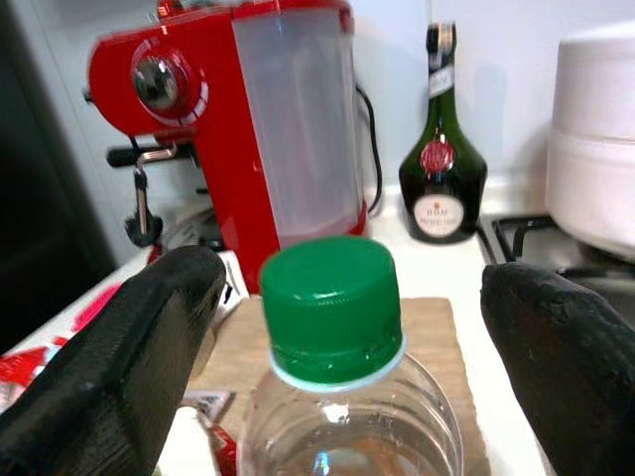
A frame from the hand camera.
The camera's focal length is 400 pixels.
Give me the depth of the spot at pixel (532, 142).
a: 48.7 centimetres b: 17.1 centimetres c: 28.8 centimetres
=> a: 48.7 centimetres
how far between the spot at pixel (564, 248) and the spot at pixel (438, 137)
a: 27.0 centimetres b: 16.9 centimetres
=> b: 16.9 centimetres
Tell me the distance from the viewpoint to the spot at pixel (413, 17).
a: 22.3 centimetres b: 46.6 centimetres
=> b: 46.6 centimetres
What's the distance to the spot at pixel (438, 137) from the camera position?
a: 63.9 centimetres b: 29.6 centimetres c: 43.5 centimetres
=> c: 43.5 centimetres
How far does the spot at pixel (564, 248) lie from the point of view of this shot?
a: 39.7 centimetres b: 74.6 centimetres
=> a: 39.7 centimetres
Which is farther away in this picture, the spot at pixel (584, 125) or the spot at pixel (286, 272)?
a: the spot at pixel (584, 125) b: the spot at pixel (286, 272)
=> a: the spot at pixel (584, 125)
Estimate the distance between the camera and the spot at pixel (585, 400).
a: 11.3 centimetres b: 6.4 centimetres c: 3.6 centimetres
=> b: 6.4 centimetres
